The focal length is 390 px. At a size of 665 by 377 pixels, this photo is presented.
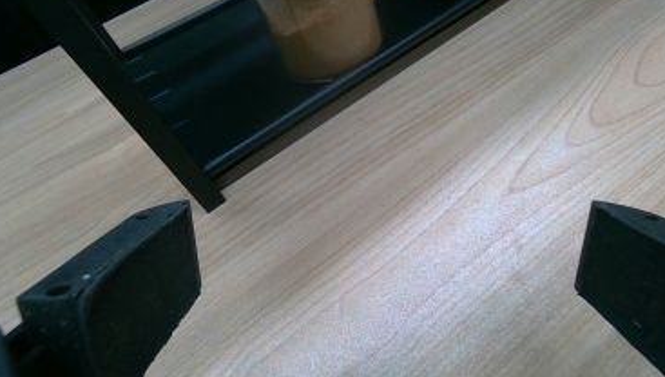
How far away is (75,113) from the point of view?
0.752 ft

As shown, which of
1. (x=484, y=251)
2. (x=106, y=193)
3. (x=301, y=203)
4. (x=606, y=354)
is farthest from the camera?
(x=106, y=193)

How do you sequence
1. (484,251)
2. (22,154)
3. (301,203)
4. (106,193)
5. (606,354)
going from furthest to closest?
1. (22,154)
2. (106,193)
3. (301,203)
4. (484,251)
5. (606,354)

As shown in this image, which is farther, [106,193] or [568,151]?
[106,193]

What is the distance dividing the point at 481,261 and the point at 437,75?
9.0 centimetres

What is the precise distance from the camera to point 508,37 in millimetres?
166

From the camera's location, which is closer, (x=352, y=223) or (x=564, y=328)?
(x=564, y=328)

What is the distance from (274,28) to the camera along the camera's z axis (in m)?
0.153

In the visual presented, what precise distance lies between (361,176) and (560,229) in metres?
0.061

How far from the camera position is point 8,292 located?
0.140 m

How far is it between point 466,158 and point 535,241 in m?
0.036

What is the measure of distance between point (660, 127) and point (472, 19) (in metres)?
0.100

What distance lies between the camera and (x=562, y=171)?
0.365ft

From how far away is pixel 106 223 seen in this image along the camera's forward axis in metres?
0.151

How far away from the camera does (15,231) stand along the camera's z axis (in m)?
0.165

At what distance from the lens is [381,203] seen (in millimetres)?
122

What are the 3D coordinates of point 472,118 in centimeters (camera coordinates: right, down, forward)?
(4.9, -2.5, 13.7)

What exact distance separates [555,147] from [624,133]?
0.066 feet

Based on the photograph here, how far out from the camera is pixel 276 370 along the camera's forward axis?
9.5cm

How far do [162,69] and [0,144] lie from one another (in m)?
0.106

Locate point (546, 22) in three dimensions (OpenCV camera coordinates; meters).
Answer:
(0.092, -0.072, 0.166)

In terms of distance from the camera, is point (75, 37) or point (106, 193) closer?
point (75, 37)

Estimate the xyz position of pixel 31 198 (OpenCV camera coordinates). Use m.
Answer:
(-0.134, 0.004, 0.178)
